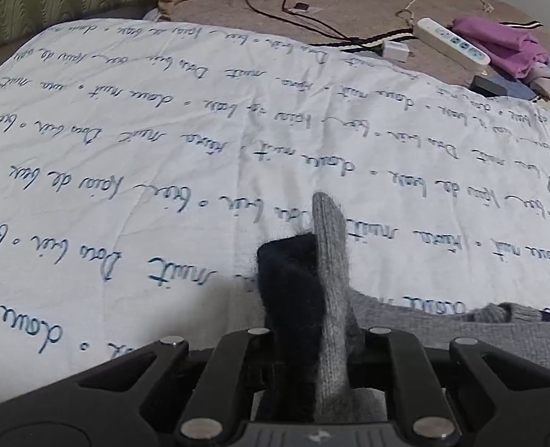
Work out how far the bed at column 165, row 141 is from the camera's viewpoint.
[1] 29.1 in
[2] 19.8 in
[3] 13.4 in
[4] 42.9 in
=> [3]
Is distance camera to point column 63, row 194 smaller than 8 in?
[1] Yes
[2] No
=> [2]
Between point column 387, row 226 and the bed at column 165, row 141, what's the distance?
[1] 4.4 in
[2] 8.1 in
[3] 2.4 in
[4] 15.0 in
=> [2]
